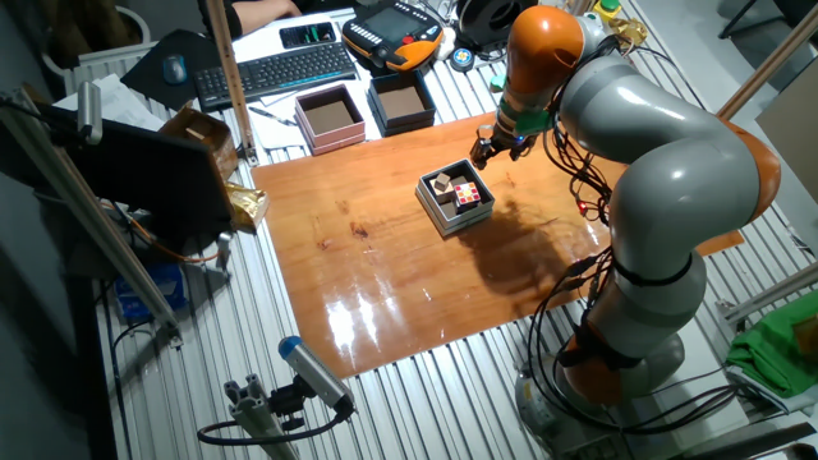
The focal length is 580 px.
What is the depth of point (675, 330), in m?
0.86
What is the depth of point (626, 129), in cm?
81.7
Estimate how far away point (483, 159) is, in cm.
127.8
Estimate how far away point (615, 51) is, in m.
0.94
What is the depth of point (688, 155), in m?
0.71
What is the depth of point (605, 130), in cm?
83.0
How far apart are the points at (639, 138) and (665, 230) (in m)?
0.17
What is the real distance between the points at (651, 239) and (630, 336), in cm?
22.3
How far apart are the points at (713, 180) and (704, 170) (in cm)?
1.6
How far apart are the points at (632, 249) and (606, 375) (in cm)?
26.9
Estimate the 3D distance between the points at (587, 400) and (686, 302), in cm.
25.3
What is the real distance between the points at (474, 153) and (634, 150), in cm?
47.9
